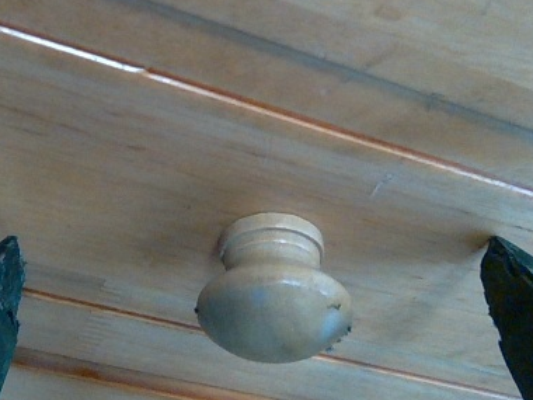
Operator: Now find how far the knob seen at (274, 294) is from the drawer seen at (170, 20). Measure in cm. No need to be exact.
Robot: 4 cm.
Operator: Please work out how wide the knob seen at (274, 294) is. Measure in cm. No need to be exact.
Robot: 2 cm.
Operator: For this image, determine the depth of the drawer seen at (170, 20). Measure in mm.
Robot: 71 mm.
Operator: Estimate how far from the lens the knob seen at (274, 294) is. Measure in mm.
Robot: 86 mm.
